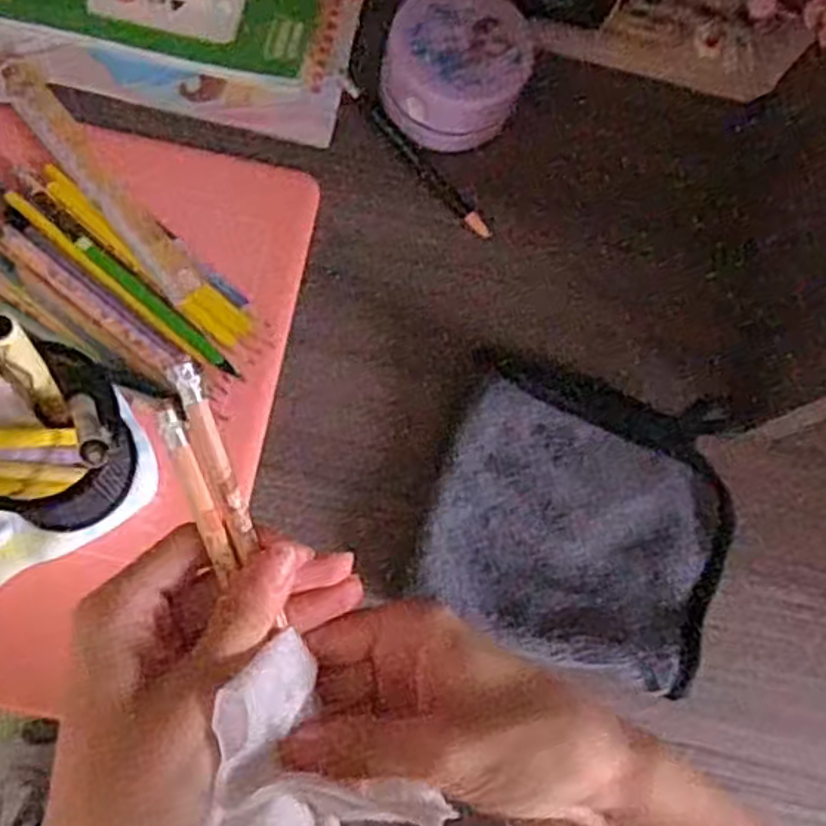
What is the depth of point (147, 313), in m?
0.503
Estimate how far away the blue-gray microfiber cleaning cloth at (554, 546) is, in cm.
49.7
